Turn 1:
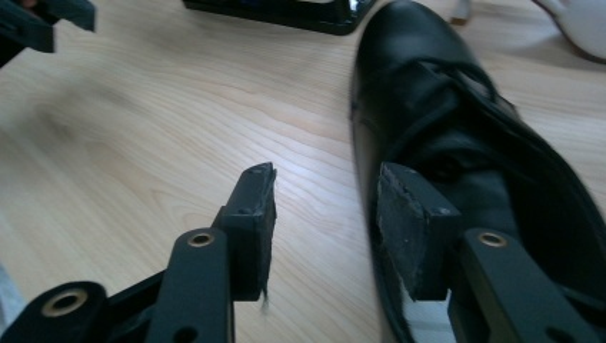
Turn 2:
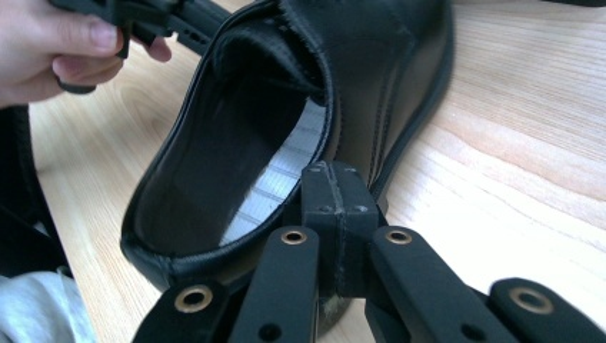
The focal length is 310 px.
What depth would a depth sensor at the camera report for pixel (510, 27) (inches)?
7.7

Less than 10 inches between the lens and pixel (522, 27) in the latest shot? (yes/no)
yes

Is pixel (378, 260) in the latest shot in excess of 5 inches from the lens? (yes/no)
no

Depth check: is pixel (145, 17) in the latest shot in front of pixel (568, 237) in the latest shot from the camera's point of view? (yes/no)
no

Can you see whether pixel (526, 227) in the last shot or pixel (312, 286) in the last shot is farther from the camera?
pixel (526, 227) in the last shot

